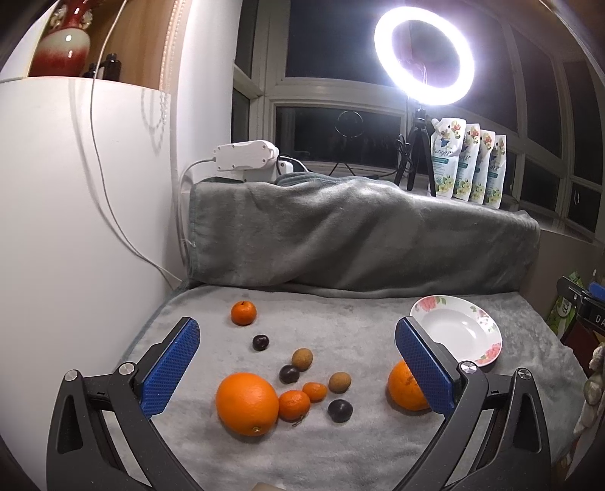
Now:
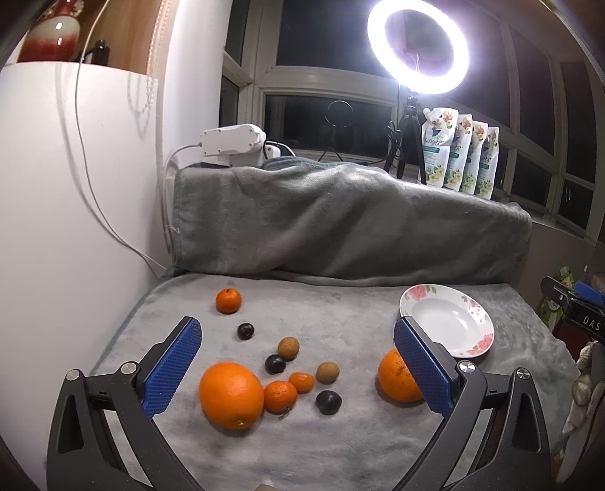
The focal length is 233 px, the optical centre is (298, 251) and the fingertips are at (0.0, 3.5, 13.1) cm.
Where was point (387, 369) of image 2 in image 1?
[396, 378]
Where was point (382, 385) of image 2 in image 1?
[392, 394]
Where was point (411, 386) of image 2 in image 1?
[419, 394]
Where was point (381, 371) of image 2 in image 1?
[391, 380]
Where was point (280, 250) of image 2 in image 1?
[294, 264]
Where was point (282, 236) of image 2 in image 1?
[296, 250]
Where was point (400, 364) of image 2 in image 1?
[409, 374]
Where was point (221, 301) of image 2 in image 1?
[236, 313]
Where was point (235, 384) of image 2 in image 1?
[252, 393]
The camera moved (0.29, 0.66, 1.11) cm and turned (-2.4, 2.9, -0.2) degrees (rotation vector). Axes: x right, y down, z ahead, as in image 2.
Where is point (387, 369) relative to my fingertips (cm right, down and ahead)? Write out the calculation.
Same point in image 1: (396, 378)
Lens distortion: too large to triangulate
Estimated depth ≈ 21.9 cm
Right of the camera ≈ 9.7 cm
Down from the camera ≈ 13.1 cm
Offset = (right, down, depth) - fingertips = (9.7, 13.1, 21.9) - (0.0, 3.5, 13.1) = (9.7, 9.6, 8.8) cm
Between the fingers? no
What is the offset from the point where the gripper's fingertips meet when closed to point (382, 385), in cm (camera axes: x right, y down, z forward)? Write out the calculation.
Same point in image 1: (392, 394)
Lens distortion: too large to triangulate
Estimated depth ≈ 21.9 cm
Right of the camera ≈ 9.5 cm
Down from the camera ≈ 15.2 cm
Offset = (right, down, depth) - fingertips = (9.5, 15.2, 21.9) - (0.0, 3.5, 13.1) = (9.5, 11.7, 8.8) cm
Between the fingers? no
